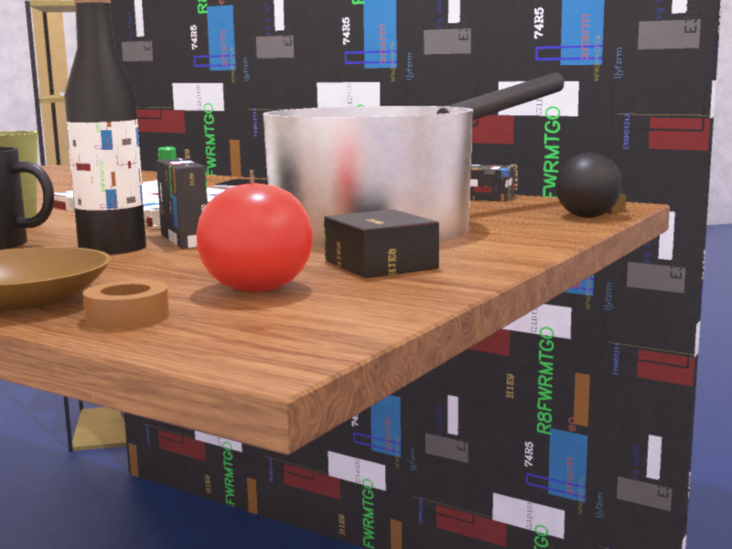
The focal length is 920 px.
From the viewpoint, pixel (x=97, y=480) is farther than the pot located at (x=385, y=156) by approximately 1.001 m.
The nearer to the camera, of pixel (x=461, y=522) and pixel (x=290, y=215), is pixel (x=290, y=215).
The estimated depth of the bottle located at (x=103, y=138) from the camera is 0.784 m.
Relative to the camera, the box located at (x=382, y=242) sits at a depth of 0.699 m.
